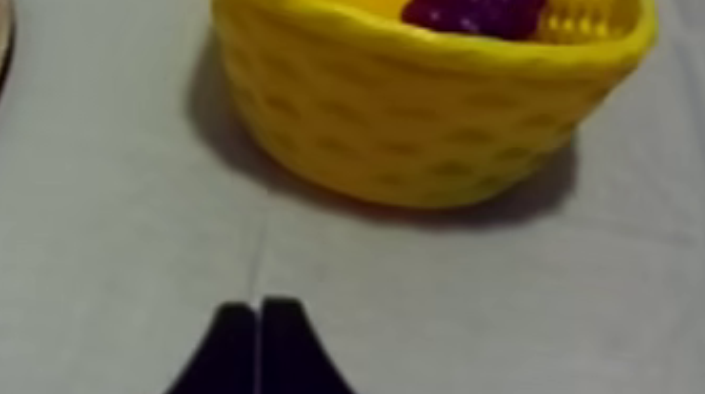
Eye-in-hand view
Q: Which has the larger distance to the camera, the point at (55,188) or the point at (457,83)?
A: The point at (55,188)
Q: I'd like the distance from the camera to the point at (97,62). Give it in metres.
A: Around 0.362 meters
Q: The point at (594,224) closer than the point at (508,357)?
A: No
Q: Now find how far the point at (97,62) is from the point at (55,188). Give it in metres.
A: Around 0.076 meters
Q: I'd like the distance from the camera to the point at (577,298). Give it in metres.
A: Around 0.327 meters
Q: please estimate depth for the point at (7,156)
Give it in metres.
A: Around 0.319 meters
